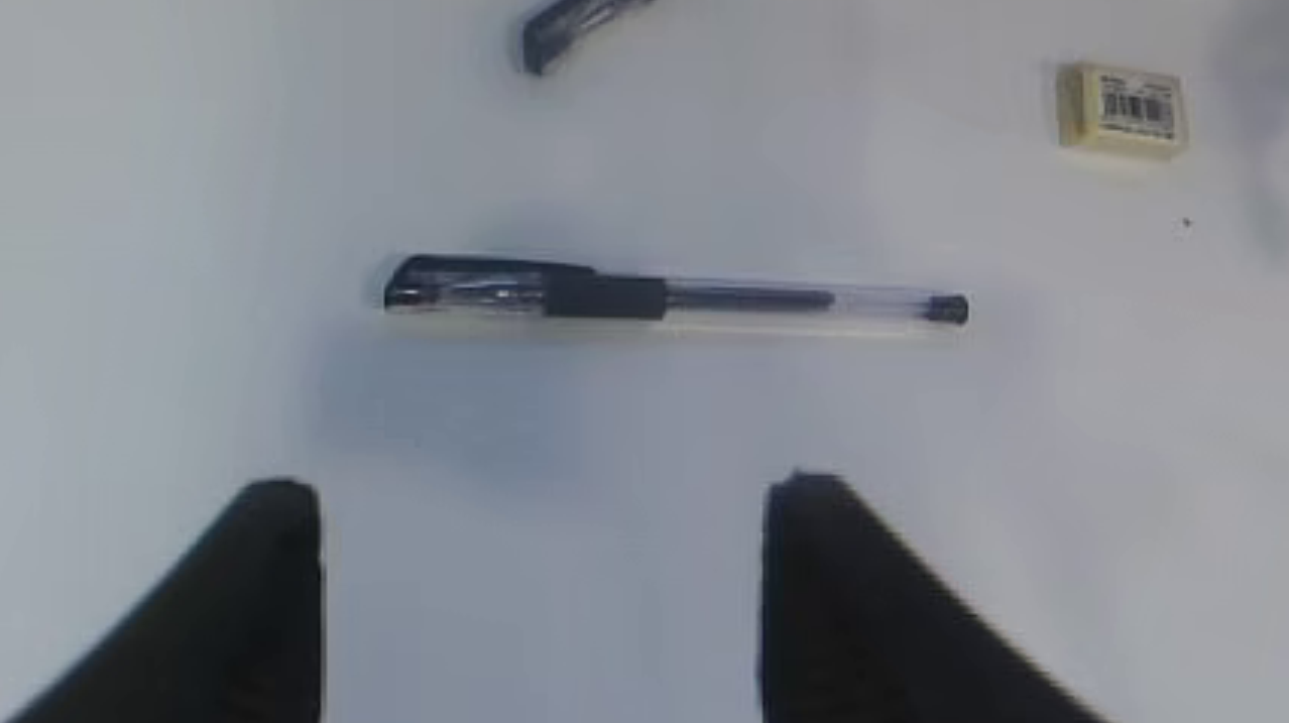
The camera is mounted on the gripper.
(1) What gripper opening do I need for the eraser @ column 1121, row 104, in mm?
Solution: 24 millimetres
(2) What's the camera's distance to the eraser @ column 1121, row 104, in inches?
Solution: 16.0 inches
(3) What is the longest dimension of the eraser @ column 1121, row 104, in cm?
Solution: 3.5 centimetres
